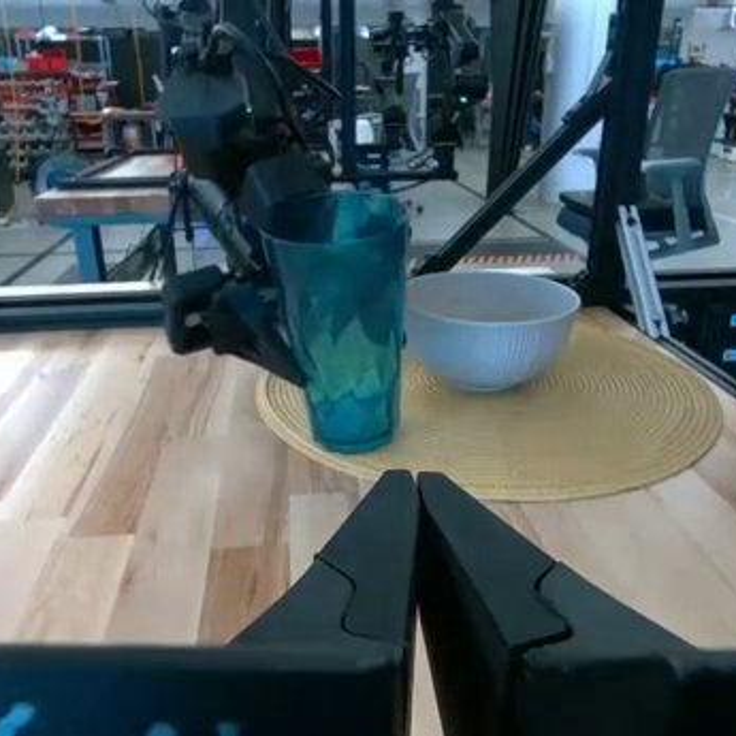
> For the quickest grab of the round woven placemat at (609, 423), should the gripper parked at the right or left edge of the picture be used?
Right
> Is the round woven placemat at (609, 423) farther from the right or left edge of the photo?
Left
